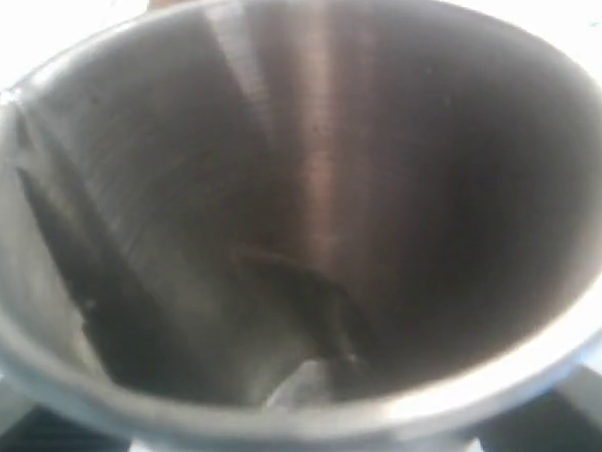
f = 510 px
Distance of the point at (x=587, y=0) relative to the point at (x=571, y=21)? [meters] 0.030 m
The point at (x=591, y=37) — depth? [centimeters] 52.0 cm
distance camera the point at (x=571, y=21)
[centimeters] 53.0 cm
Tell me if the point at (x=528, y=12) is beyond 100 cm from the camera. nope
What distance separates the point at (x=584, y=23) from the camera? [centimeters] 52.7 cm
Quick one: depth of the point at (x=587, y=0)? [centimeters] 53.4 cm
